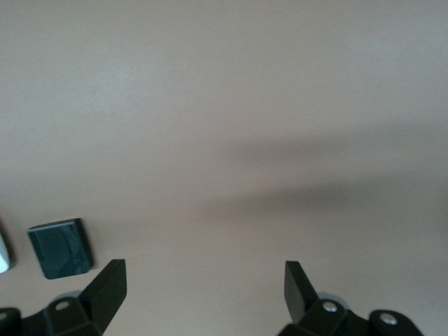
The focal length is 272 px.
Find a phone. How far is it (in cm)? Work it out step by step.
Pixel: (61, 248)
Endpoints: (36, 255), (88, 242)
Size in pixels = √((88 − 36)² + (255 − 242)²) = 54 px
Physical size ≈ 7.6 cm
Distance = focal length × physical size ÷ size in pixels = 272 × 7.6 ÷ 54 = 38.3 cm
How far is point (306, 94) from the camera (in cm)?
36.1
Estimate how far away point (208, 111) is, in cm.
36.6
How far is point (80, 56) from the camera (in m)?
0.35
